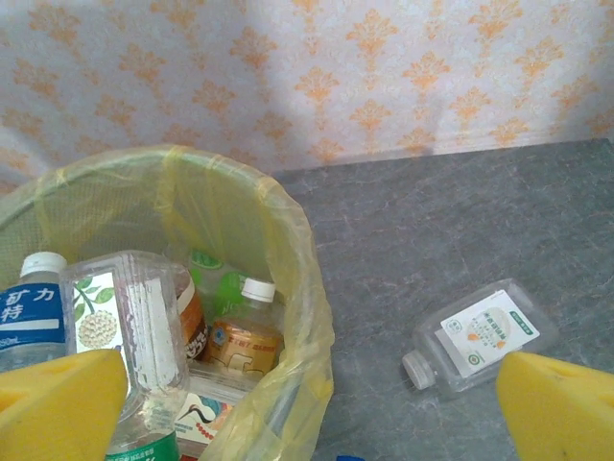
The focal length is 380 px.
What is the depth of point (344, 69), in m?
0.481
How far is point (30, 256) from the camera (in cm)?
28.9
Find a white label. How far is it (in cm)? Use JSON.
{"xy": [491, 328], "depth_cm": 41.0}
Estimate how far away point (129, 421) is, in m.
0.220
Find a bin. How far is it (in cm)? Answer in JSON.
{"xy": [146, 199], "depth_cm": 32.0}
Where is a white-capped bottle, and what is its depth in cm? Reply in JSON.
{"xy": [31, 306], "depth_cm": 24.6}
